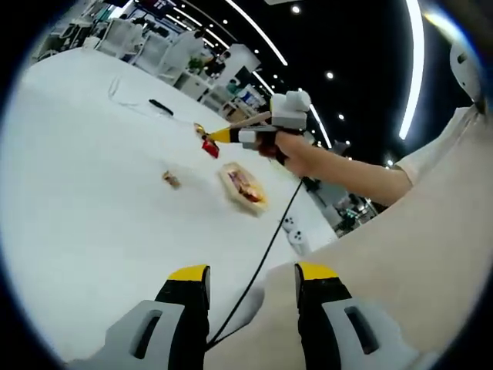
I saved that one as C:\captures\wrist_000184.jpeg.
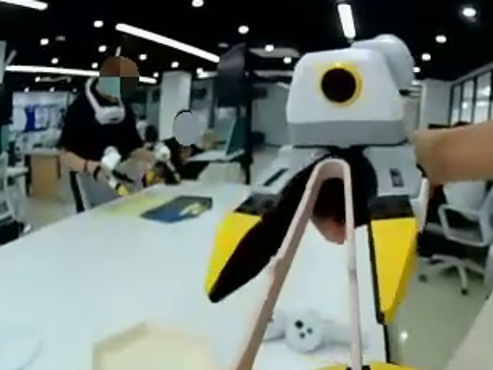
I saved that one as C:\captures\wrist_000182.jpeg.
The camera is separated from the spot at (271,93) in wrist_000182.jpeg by 594.6 cm.
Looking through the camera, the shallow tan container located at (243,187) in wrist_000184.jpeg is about 52.6 cm away.
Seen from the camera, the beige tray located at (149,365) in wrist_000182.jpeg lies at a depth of 47.8 cm.
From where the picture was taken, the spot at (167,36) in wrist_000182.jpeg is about 533.8 cm away.
